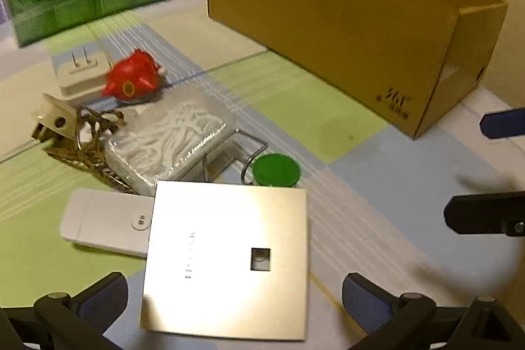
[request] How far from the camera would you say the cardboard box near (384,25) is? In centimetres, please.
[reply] 24.3
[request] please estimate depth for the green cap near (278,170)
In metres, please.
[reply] 0.211
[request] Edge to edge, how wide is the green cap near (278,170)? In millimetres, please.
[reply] 31
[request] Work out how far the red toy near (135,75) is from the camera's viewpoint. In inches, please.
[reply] 11.1
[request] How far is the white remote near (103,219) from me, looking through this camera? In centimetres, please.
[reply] 20.0
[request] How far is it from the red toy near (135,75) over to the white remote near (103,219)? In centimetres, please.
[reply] 14.8
